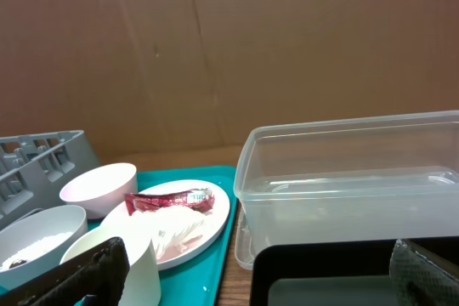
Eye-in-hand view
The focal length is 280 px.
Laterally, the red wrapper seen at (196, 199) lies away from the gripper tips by 96 millimetres left.
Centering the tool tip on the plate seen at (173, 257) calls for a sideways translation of 104 millimetres left.
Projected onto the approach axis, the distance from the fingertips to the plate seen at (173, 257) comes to 181 millimetres.
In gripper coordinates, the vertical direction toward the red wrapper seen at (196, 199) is down.
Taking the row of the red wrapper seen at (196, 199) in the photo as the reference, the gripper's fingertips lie below it.
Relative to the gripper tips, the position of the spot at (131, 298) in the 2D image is lower.
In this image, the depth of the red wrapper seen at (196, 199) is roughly 426 millimetres.
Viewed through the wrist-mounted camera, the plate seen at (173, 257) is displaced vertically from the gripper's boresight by 188 millimetres down.
